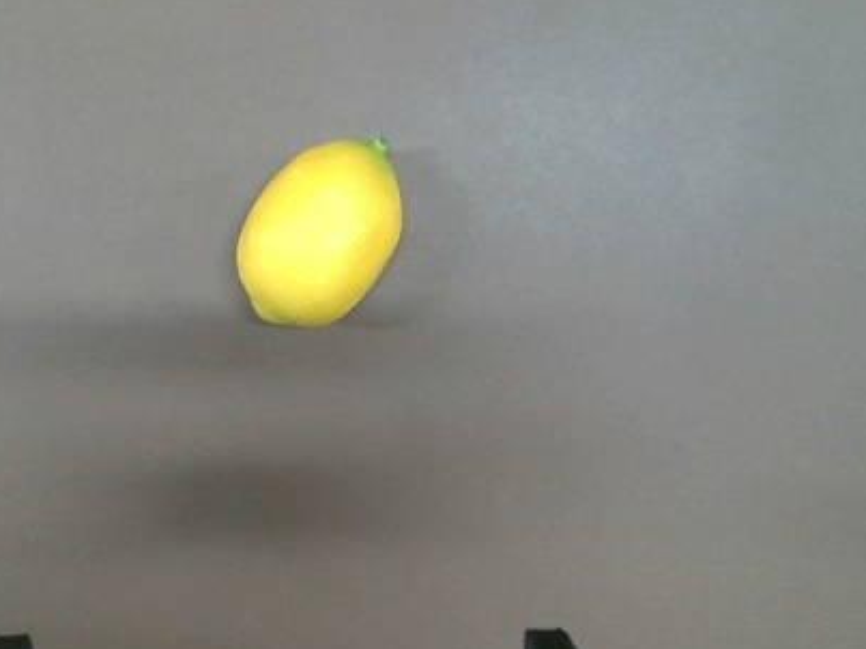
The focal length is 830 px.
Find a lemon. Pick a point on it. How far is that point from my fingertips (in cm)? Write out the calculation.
Where the fingertips would meet: at (281, 641), depth ≈ 16.4 cm
Lemon: at (323, 226), depth ≈ 33.8 cm
Forward = object depth − fingertip depth = 33.8 − 16.4 = 17.4 cm
Right of the fingertips ≈ 0.6 cm
Down from the fingertips ≈ -10.5 cm
Distance = √(forward² + right² + down²) = √(17.4² + 0.6² + (-10.5)²) = 20.3 cm
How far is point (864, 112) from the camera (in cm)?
35.2
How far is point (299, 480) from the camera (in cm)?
41.3
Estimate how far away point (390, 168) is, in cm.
35.6
